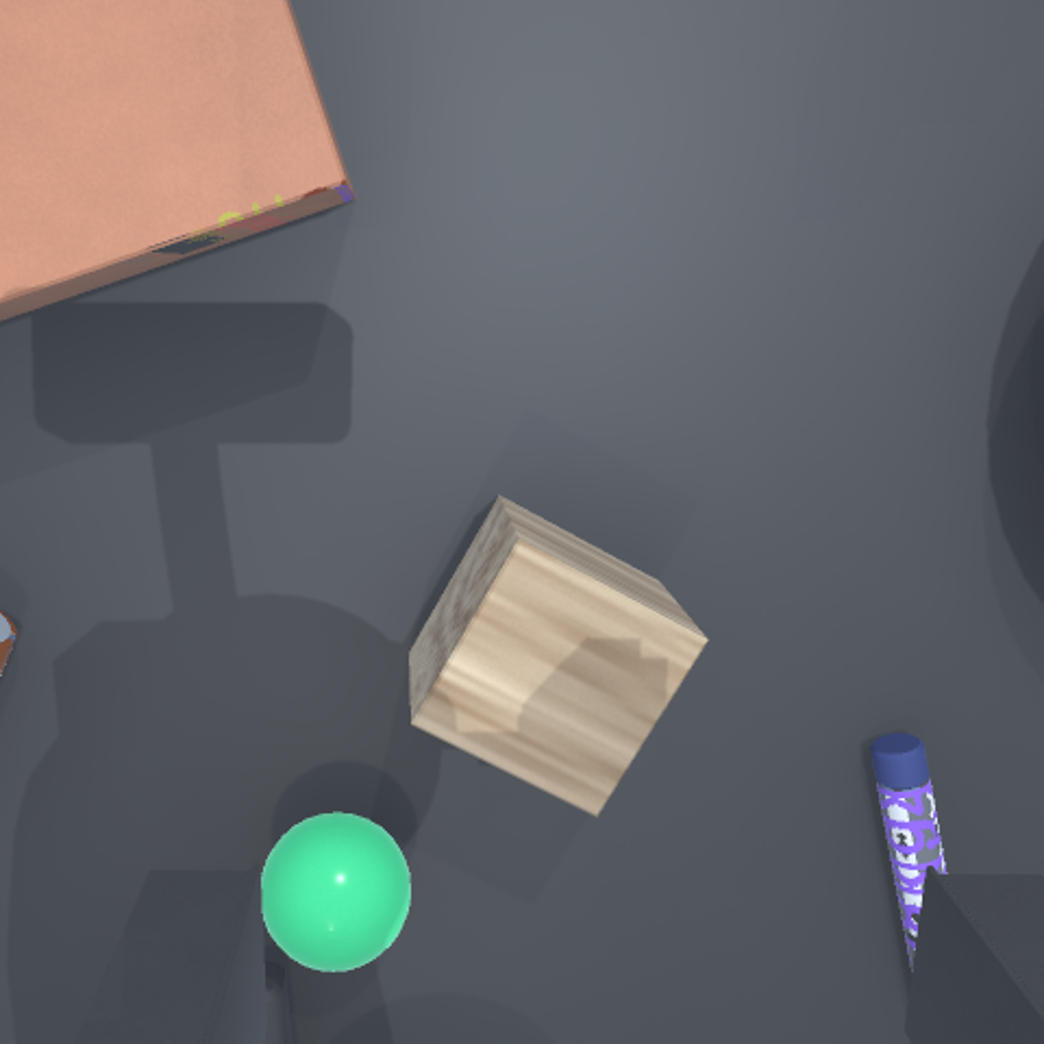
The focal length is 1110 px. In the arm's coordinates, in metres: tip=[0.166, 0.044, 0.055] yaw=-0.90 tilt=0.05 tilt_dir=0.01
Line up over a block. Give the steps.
Block: pixel (549, 657)
Where the gripper would land: (493, 608)
Error right in the image ≈ 0.013 m
Error up in the image ≈ -0.011 m
Image right, in the arm's axes = (cos(yaw), sin(yaw)) = (cos(-0.90), sin(-0.90)) = (0.622, -0.783)
Image up, in the arm's axes = (-sin(yaw), cos(yaw)) = (0.783, 0.622)
Move = error right * image right + error up * image up = 0.013 * (0.622, -0.783) + (-0.011) * (0.783, 0.622) = (-0.001, -0.017) m
Goal = tip + move = (0.166, 0.044) + (-0.001, -0.017) = (0.165, 0.027) m
Length of the move = sqrt((-0.001)^2 + (-0.017)^2) = 0.017 m
Lined up already (within 0.02 m)? 0.017 < 0.02, so yes
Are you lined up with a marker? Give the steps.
Marker: pixel (908, 823)
Where the gripper would land: (493, 608)
Error right in the image ≈ 0.117 m
Error up in the image ≈ -0.073 m
Image right, in the arm's axes = (cos(yaw), sin(yaw)) = (cos(-0.90), sin(-0.90)) = (0.622, -0.783)
Image up, in the arm's axes = (-sin(yaw), cos(yaw)) = (0.783, 0.622)
Move = error right * image right + error up * image up = 0.117 * (0.622, -0.783) + (-0.073) * (0.783, 0.622) = (0.016, -0.137) m
Goal = tip + move = (0.166, 0.044) + (0.016, -0.137) = (0.182, -0.093) m
Length of the move = sqrt(0.016^2 + (-0.137)^2) = 0.138 m
Lined up (within 0.02 m)? 0.138 >= 0.02, so no
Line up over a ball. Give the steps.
Ball: pixel (336, 892)
Where the gripper would land: (493, 608)
Error right in the image ≈ -0.037 m
Error up in the image ≈ -0.077 m
Image right, in the arm's axes = (cos(yaw), sin(yaw)) = (cos(-0.90), sin(-0.90)) = (0.622, -0.783)
Image up, in the arm's axes = (-sin(yaw), cos(yaw)) = (0.783, 0.622)
Move = error right * image right + error up * image up = -0.037 * (0.622, -0.783) + (-0.077) * (0.783, 0.622) = (-0.083, -0.019) m
Goal = tip + move = (0.166, 0.044) + (-0.083, -0.019) = (0.083, 0.025) m
Length of the move = sqrt((-0.083)^2 + (-0.019)^2) = 0.085 m
Lined up already (within 0.02 m)? 0.085 >= 0.02, so no
